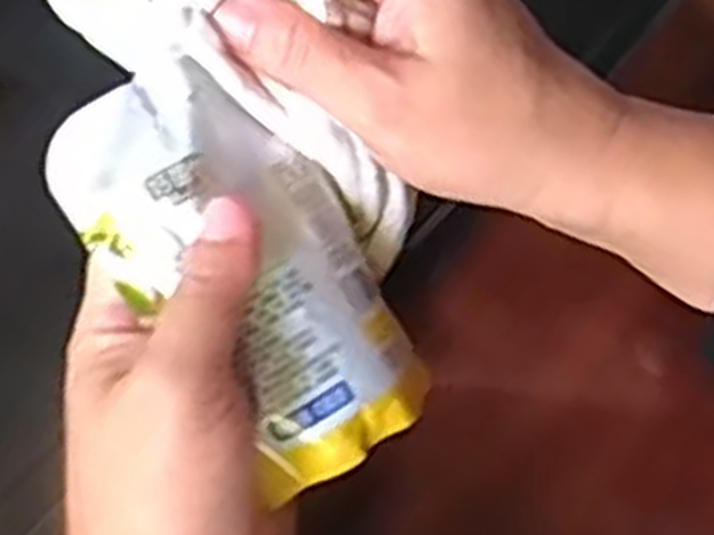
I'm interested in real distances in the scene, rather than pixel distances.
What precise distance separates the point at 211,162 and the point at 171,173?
0.50 inches

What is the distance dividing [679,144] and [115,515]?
0.189 meters

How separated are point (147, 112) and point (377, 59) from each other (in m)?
0.069

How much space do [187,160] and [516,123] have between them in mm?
95

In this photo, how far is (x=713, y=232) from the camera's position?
1.146 feet

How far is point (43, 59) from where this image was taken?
0.450 m

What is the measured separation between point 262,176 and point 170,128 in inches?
1.25

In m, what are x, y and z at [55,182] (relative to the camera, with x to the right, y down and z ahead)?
(-0.085, -0.024, 0.327)

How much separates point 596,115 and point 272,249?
0.102 m

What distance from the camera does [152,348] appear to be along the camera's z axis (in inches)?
11.92

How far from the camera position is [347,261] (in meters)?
0.358

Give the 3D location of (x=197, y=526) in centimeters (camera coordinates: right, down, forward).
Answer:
(-4.0, 6.4, 29.5)

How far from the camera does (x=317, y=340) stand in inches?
13.34

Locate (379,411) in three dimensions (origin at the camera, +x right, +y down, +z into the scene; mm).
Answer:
(6, 41, 345)

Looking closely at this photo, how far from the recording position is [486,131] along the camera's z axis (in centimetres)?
33.3

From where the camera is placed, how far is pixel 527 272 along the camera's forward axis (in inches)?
15.71

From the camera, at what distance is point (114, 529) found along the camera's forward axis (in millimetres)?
294

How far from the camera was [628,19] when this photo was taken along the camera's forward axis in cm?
50.3
